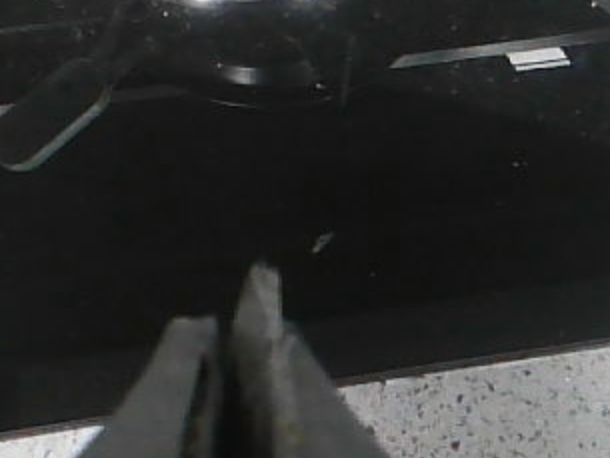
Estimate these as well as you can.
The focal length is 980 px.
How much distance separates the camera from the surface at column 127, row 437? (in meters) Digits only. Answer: 0.090
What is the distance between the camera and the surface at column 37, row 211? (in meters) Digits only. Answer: 0.316
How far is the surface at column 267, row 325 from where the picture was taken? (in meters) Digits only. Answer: 0.114
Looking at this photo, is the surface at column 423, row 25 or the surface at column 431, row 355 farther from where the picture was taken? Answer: surface at column 423, row 25
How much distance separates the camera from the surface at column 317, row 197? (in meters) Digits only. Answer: 0.327
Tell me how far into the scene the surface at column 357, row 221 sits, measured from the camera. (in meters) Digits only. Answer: 0.323
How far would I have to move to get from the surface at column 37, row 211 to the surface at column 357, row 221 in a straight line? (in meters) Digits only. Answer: 0.105
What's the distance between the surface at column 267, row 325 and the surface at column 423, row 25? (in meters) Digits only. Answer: 0.273
